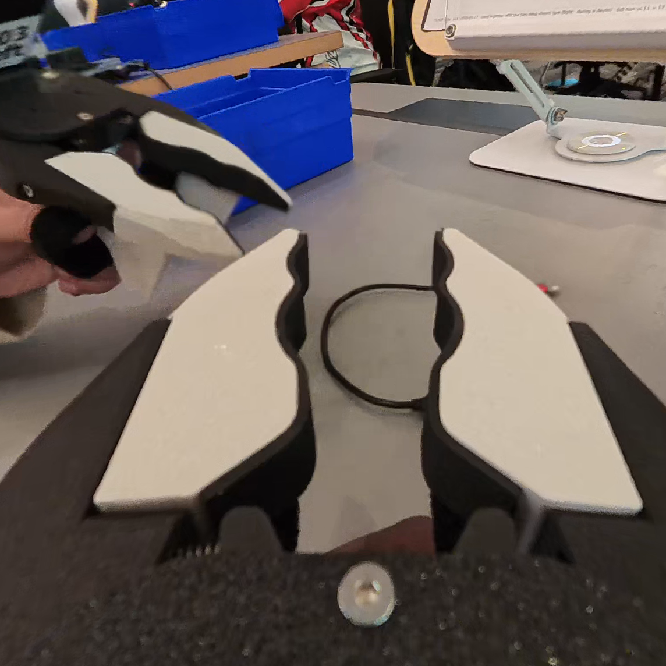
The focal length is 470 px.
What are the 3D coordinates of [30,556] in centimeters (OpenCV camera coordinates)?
(-3.5, 2.5, 6.4)

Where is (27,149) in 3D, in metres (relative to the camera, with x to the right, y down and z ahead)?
(-0.133, -0.084, 0.210)

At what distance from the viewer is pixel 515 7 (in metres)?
0.339

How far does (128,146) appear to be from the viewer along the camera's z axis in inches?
10.26

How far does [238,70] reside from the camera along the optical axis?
0.829 meters

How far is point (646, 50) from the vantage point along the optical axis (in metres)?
0.274

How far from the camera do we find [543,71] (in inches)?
132.57

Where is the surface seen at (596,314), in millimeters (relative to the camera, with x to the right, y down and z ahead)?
(154, -14, 260)

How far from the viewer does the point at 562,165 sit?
0.416m

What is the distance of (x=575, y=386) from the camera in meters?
0.077

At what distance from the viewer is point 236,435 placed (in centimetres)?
7.4

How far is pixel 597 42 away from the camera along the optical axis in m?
0.288
